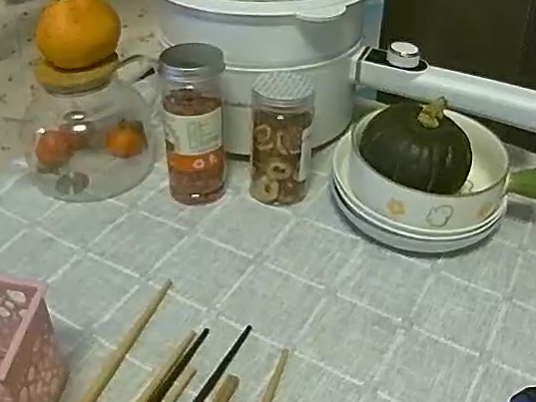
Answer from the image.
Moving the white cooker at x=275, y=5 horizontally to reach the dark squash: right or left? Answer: Right.
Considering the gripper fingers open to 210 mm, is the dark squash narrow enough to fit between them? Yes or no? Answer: Yes.
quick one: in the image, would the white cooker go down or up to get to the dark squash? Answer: Down.
